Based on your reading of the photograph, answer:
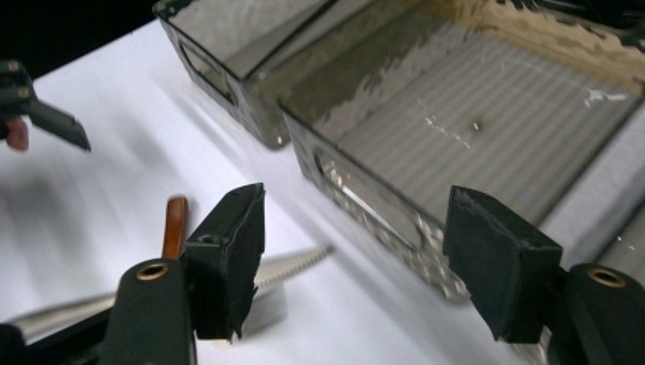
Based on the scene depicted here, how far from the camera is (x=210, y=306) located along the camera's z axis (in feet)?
0.220

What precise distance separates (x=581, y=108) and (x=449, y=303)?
0.198m

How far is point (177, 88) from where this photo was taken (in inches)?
13.79

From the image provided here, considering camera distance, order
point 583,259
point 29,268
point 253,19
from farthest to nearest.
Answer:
point 253,19, point 29,268, point 583,259

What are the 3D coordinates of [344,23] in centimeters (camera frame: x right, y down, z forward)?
(1.6, -11.7, 24.3)

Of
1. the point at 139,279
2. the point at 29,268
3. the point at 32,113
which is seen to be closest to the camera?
the point at 139,279

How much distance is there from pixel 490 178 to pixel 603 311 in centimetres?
19.8

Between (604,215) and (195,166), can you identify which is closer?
(604,215)

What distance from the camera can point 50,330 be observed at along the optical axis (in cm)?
21.7

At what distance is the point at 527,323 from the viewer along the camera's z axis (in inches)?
2.81

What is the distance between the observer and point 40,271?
249 millimetres

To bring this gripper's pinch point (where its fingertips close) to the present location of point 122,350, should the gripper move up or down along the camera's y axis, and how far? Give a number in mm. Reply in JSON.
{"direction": "down", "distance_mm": 18}

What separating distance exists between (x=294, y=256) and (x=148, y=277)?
16.5 centimetres

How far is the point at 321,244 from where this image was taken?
0.749 ft

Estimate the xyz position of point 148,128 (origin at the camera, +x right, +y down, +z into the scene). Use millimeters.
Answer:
(-170, -53, 322)

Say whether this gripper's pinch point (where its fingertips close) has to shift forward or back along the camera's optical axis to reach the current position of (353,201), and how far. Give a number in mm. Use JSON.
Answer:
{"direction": "forward", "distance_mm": 98}

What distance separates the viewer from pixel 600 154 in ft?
0.778

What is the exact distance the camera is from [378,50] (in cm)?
24.7

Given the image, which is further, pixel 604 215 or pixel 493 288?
pixel 604 215

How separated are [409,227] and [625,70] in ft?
0.825

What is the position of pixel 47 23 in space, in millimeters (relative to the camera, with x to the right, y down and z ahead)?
(-367, -213, 440)

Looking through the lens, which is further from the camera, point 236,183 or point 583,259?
point 236,183

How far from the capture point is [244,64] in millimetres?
355

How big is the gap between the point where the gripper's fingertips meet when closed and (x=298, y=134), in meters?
0.103

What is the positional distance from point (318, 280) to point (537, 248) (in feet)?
0.535

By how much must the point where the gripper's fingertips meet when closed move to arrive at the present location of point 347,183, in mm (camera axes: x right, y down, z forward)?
(7, -6, 93)

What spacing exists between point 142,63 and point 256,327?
1.115 ft
